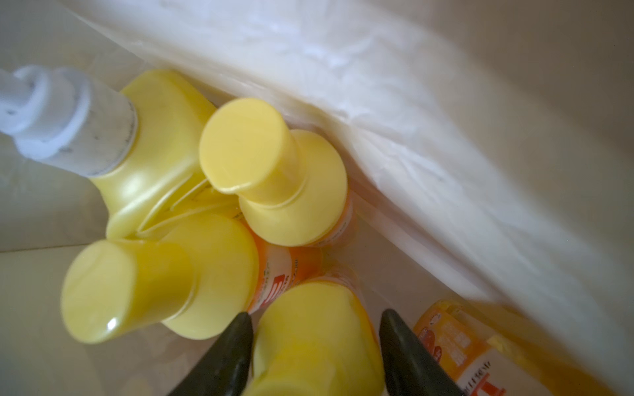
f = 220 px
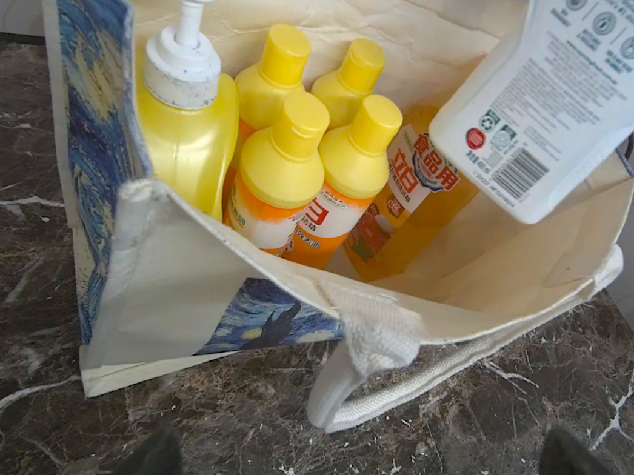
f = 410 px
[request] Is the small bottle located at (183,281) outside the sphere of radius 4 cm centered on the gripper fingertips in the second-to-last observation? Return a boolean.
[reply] true
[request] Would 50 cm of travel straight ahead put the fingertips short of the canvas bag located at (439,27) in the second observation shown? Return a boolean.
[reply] false
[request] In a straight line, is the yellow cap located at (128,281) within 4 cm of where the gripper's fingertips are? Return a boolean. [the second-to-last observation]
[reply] false
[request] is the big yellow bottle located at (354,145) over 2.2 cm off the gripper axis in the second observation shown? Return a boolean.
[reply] false
